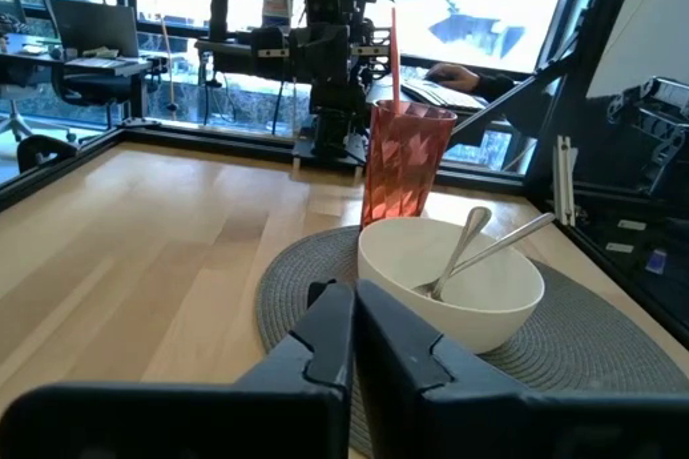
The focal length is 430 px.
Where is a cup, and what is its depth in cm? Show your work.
Position in the image: (410, 132)
Opposite edges: (368, 162), (437, 169)
Size in the image = √((437 - 368)² + (169 - 162)²) = 69 px
True size ≈ 7.7 cm
Depth = focal length × true size / size in the image = 430 × 7.7 / 69 = 48.0 cm
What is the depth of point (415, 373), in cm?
6.1
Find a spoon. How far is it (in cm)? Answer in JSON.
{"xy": [475, 226], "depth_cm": 40.0}
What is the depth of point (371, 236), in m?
0.418
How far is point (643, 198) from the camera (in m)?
0.717
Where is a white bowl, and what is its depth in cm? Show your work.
Position in the image: (492, 293)
Opposite edges: (376, 222), (524, 321)
Size in the image = √((524 - 376)² + (321 - 222)²) = 178 px
True size ≈ 15.7 cm
Depth = focal length × true size / size in the image = 430 × 15.7 / 178 = 37.9 cm
